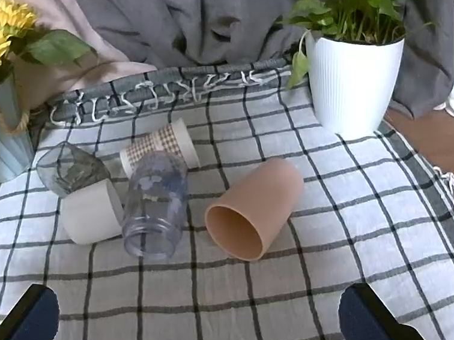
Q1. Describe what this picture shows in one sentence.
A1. Several cups and clear containers lie on a white cloth with dark grid lines, with a potted green plant and a yellow flower behind them and two dark gripper tips at the bottom edge.

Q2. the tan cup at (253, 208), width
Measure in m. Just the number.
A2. 0.067

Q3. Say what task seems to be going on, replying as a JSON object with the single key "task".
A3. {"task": "picking up or sorting cups lying on a cloth"}

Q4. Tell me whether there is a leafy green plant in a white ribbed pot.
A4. Yes, there is.

